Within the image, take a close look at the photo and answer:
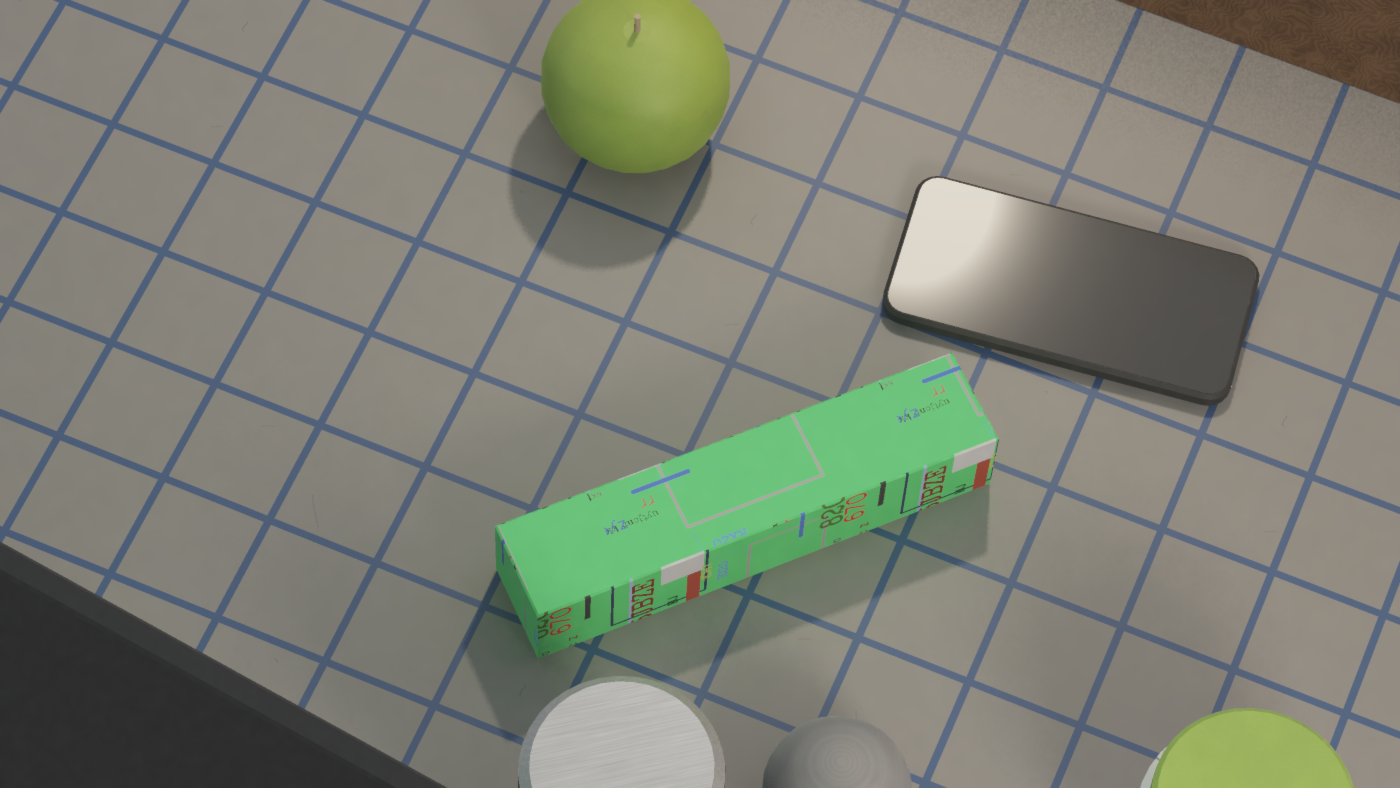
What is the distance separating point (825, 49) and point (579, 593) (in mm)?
296

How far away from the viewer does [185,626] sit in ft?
5.258

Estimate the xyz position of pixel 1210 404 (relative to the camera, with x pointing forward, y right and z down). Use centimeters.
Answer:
(166.1, 20.7, 0.4)

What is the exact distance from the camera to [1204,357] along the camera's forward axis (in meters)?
1.664

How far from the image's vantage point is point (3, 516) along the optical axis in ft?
5.325

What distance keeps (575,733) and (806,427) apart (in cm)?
19.8

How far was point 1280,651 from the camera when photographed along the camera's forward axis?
161.2 centimetres

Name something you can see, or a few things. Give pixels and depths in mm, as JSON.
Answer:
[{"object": "box", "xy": [744, 504], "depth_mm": 1592}]

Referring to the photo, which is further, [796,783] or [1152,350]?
[1152,350]

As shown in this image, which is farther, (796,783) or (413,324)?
(413,324)

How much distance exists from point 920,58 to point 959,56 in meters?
0.017

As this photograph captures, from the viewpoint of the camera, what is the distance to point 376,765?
1061 mm

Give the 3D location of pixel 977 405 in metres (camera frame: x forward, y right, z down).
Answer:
(1.616, 0.109, 0.005)

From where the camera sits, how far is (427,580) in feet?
5.300

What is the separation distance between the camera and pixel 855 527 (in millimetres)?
1623

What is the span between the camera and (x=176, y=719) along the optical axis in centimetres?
110.4

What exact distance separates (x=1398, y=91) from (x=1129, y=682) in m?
0.627

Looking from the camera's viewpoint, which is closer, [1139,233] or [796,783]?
[796,783]
